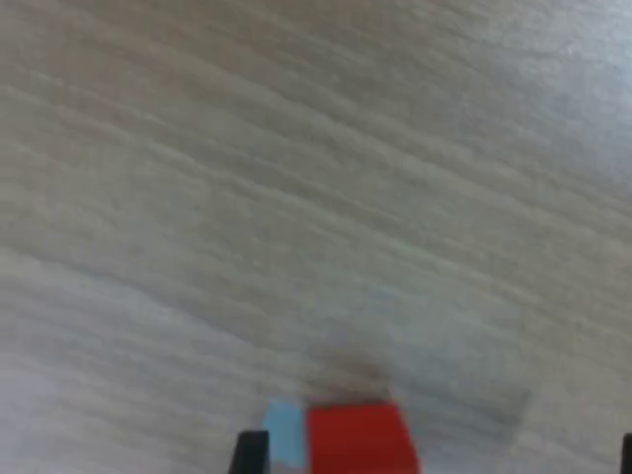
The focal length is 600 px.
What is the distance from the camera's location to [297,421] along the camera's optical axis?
6.65 inches

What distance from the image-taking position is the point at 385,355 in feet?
0.54

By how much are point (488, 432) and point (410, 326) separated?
4.2cm

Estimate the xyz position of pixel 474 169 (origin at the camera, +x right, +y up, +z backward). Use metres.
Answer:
(0.038, 0.017, -0.146)

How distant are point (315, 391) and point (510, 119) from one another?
0.09 meters

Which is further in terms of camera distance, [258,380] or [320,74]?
[258,380]

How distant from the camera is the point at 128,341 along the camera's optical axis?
0.16m

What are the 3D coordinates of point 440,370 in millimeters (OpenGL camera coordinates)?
(34, -36, -165)

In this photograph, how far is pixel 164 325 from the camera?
15.7cm

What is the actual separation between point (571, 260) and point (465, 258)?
0.03 meters

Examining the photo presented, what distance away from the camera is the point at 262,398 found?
166mm

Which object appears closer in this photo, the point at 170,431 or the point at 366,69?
the point at 366,69

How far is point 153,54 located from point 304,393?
9.5 centimetres

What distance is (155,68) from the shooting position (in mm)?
135

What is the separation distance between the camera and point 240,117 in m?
0.14

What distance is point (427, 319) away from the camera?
0.16m

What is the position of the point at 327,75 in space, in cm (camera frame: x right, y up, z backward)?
(0.3, 3.7, -13.7)

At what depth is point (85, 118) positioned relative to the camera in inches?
5.43

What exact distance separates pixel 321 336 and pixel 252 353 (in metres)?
0.02

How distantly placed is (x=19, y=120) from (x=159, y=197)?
1.36 inches
